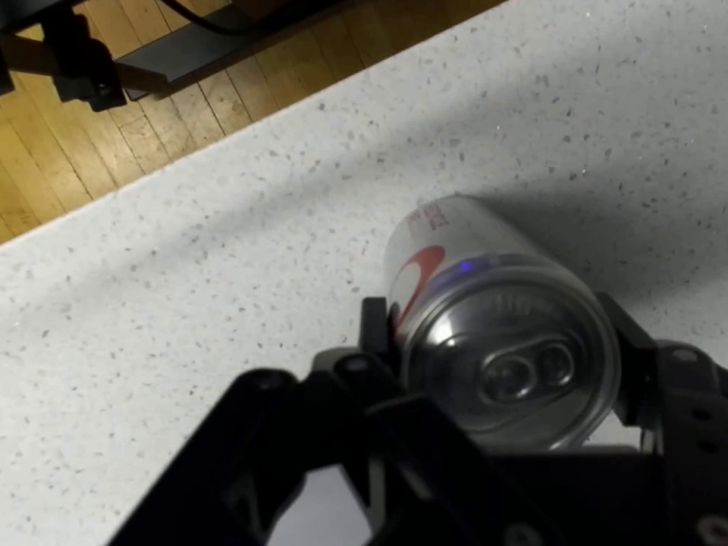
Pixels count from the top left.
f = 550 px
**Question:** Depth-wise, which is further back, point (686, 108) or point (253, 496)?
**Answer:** Point (686, 108).

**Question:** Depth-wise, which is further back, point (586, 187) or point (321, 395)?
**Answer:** Point (586, 187).

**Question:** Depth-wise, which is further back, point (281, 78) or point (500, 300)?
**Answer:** Point (281, 78).

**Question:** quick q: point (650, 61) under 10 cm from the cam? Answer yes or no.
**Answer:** No.

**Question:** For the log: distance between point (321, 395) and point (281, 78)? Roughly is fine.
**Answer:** About 101 cm.

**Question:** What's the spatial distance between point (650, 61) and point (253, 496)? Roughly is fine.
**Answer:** About 21 cm.

